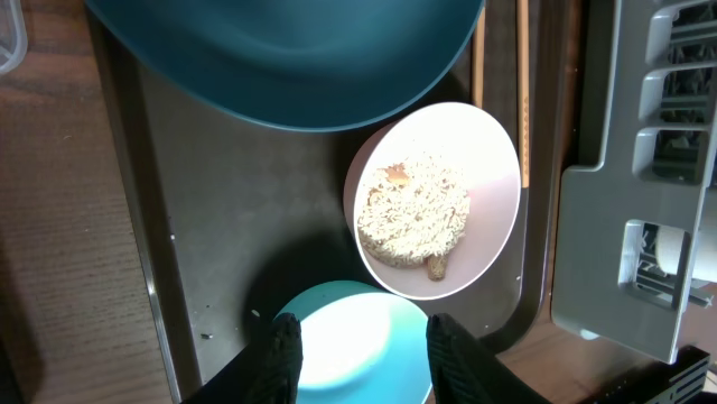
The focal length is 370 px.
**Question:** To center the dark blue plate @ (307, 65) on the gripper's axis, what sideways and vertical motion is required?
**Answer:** Left 3.1 cm and up 5.1 cm.

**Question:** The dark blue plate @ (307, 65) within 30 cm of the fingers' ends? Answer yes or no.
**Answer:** Yes.

